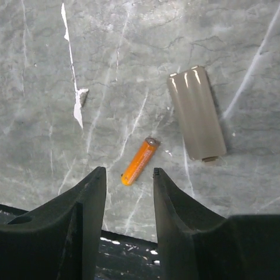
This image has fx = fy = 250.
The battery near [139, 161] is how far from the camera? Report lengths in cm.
18.5
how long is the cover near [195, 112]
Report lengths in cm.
5.9
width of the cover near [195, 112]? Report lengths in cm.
2.4
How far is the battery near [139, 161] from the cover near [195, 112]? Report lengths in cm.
5.6
